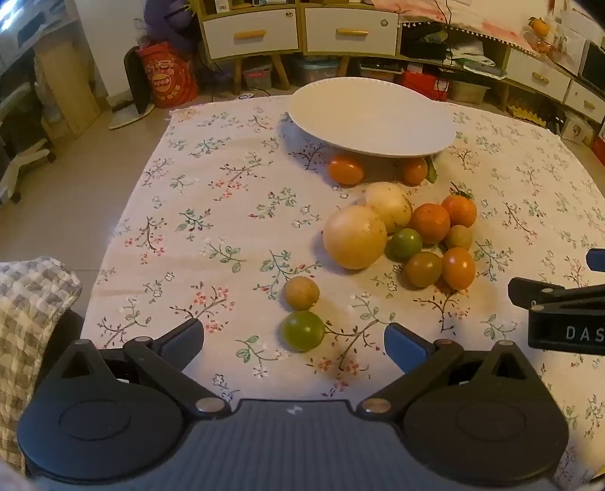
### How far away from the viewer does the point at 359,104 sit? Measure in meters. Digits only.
0.350

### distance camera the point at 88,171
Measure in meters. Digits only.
0.940

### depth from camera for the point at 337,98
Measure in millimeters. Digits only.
346

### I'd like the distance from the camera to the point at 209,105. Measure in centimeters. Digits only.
40.7

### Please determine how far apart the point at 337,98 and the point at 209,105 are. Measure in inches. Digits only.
8.4

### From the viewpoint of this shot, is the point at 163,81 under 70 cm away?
no

